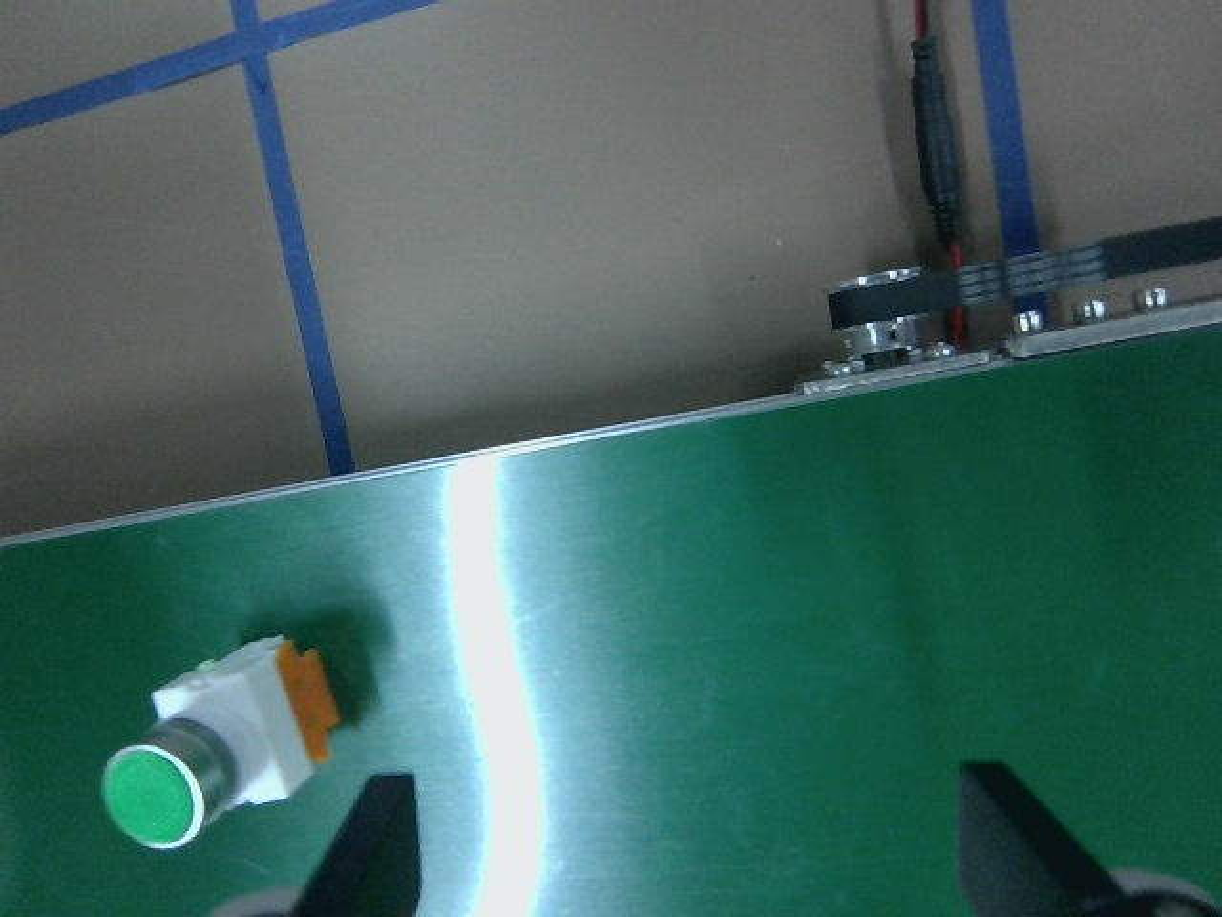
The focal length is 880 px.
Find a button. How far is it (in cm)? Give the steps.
Position in the image: (220, 736)
Edge pixels: (184, 675), (246, 804)
Span in pixels = sqrt((246 - 184)^2 + (804 - 675)^2) = 143 px
Physical span ≈ 4.0 cm
Depth = focal length * physical span / span in pixels = 880 * 4.0 / 143 = 24.6 cm
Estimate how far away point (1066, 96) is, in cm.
26.8
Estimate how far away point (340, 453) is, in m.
0.335
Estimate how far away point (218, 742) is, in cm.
23.9
